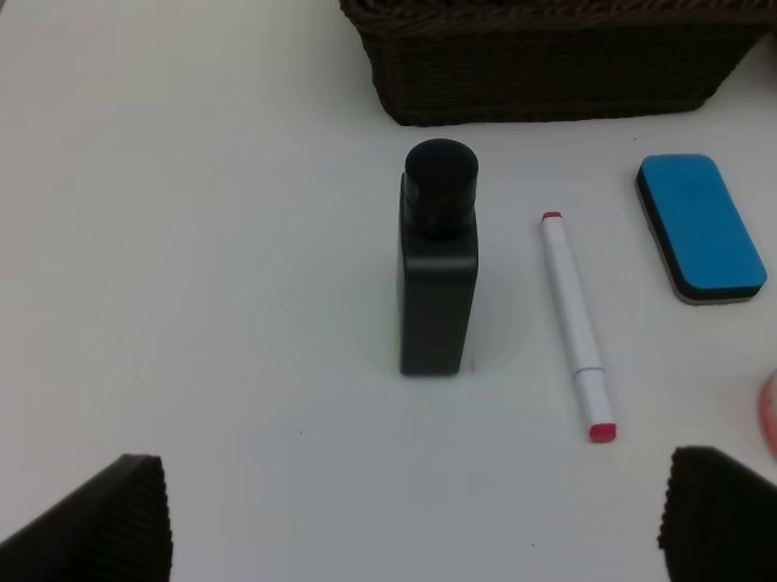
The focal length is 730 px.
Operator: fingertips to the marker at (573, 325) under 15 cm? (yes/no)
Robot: no
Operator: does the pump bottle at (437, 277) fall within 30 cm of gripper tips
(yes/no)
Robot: yes
